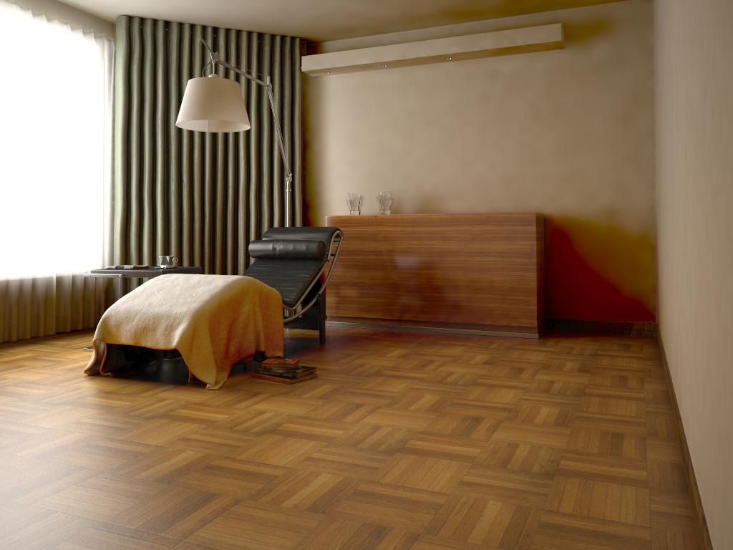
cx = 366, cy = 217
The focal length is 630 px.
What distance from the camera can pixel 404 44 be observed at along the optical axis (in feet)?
16.9

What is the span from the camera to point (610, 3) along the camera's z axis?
4.74 m

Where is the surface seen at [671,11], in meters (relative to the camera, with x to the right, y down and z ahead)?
(1.18, -0.80, 2.45)

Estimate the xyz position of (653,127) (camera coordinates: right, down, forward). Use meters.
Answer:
(2.09, -0.66, 4.61)

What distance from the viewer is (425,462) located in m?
2.05

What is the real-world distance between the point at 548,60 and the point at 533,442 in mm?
3440

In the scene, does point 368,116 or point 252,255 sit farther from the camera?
point 368,116

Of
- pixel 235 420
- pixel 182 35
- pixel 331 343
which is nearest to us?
pixel 235 420

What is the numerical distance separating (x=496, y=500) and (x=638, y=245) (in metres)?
3.35

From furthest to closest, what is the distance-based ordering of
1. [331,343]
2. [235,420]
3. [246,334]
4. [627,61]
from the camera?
[627,61] → [331,343] → [246,334] → [235,420]

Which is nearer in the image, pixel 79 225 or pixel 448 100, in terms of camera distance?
pixel 79 225

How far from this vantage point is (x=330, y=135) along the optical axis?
5650 mm

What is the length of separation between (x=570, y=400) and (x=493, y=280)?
5.98 feet

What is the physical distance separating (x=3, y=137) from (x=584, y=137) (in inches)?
161

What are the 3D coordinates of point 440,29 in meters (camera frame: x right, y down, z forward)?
(0.62, -1.57, 5.27)

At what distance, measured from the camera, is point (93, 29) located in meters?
4.97

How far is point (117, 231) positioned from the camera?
497 centimetres

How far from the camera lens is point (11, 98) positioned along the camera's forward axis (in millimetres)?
4233

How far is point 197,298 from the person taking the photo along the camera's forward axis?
324 centimetres

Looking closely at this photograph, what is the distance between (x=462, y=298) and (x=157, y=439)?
282 cm

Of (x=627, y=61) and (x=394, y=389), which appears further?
(x=627, y=61)

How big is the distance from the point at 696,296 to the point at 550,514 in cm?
68

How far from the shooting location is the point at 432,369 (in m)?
3.46
